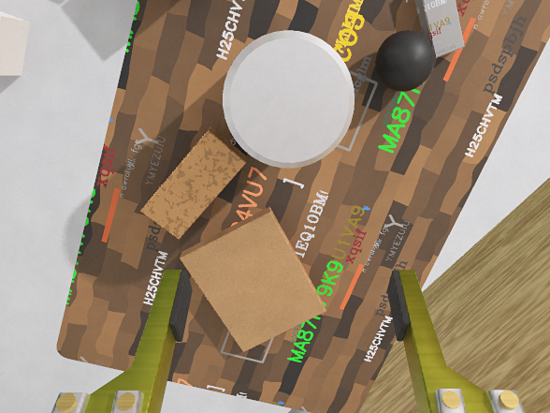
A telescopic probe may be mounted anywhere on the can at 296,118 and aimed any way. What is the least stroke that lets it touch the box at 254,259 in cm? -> Around 5.6 centimetres.
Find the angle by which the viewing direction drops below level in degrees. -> Around 73°.
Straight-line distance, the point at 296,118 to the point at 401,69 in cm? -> Around 11.0 centimetres.
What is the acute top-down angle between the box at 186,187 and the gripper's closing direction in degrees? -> Around 48°.
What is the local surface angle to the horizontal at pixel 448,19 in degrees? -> Around 0°.
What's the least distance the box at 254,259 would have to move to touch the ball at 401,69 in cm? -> Around 13.4 centimetres.
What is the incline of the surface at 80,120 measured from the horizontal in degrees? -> Around 0°.
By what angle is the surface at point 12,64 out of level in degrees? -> Around 90°.
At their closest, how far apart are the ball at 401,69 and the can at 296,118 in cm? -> Around 3.8 centimetres.
